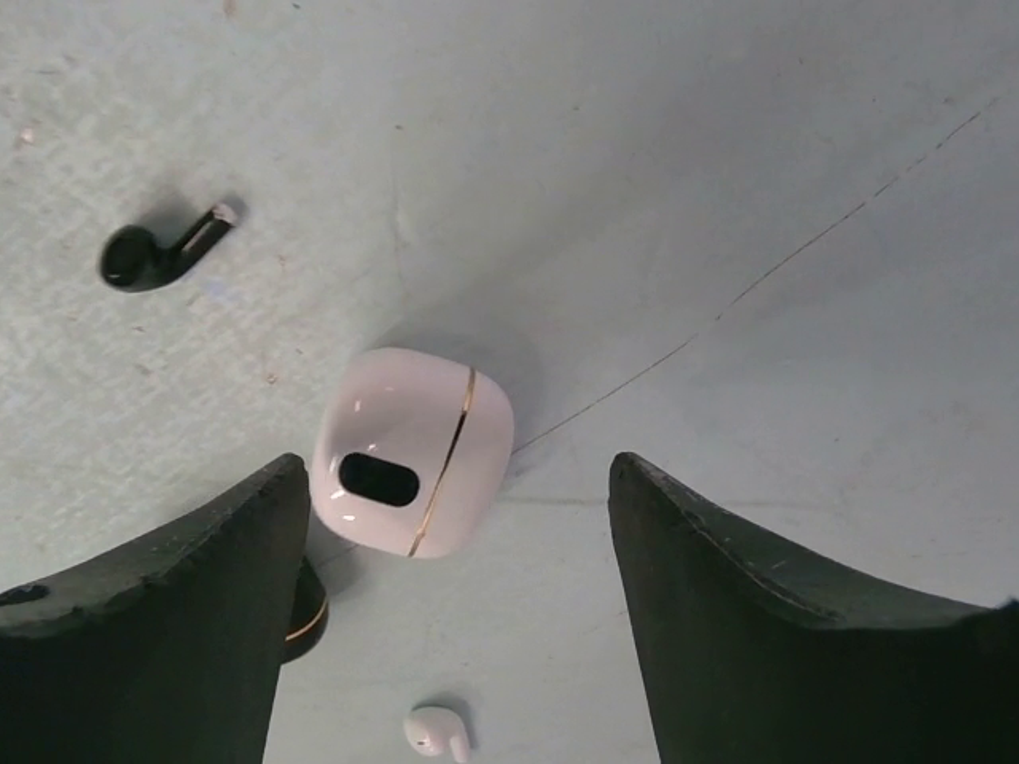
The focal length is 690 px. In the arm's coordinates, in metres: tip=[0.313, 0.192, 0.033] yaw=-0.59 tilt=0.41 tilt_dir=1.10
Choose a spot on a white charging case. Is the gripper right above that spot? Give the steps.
White charging case: at (416, 428)
Where the gripper would land: (455, 453)
Gap right in the picture: about -0.008 m
Gap up in the picture: about 0.005 m
Picture right, in the arm's axes = (cos(yaw), sin(yaw)) = (cos(-0.59), sin(-0.59)) = (0.831, -0.556)
Picture up, in the arm's axes = (-sin(yaw), cos(yaw)) = (0.556, 0.831)
Move = gap right * picture right + gap up * picture up = -0.008 * (0.831, -0.556) + 0.005 * (0.556, 0.831) = (-0.004, 0.009) m
Goal = tip + move = (0.313, 0.192) + (-0.004, 0.009) = (0.309, 0.201) m
Distance to move = sqrt((-0.004)^2 + 0.009^2) = 0.010 m
Lined up (within 0.02 m)? 0.010 < 0.02, so yes
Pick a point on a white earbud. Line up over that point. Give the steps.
White earbud: at (435, 728)
Where the gripper would land: (455, 453)
Gap right in the picture: about -0.010 m
Gap up in the picture: about -0.122 m
Picture right, in the arm's axes = (cos(yaw), sin(yaw)) = (cos(-0.59), sin(-0.59)) = (0.831, -0.556)
Picture up, in the arm's axes = (-sin(yaw), cos(yaw)) = (0.556, 0.831)
Move = gap right * picture right + gap up * picture up = -0.010 * (0.831, -0.556) + (-0.122) * (0.556, 0.831) = (-0.076, -0.096) m
Goal = tip + move = (0.313, 0.192) + (-0.076, -0.096) = (0.237, 0.096) m
Distance to move = sqrt((-0.076)^2 + (-0.096)^2) = 0.122 m
Already lined up (within 0.02 m)? 0.122 >= 0.02, so no
